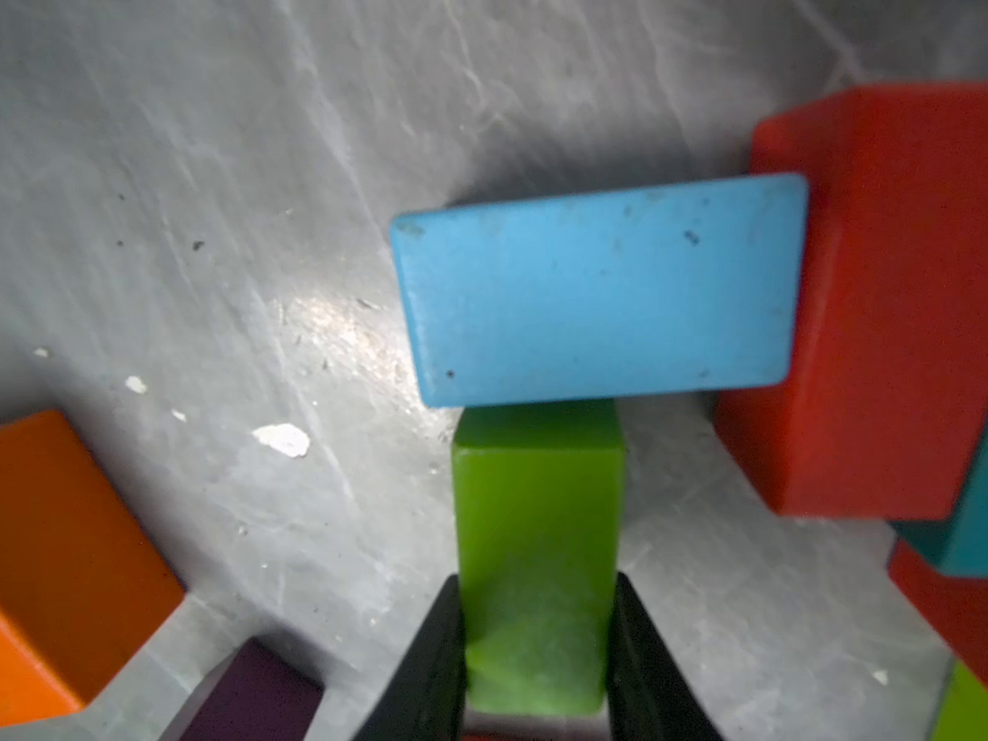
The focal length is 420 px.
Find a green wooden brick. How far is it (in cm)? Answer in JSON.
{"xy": [536, 456], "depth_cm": 6.7}
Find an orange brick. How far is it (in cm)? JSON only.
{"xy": [46, 588], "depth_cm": 9.4}
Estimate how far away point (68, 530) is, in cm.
9.8
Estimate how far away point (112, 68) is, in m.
0.08
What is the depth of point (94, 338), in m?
0.09
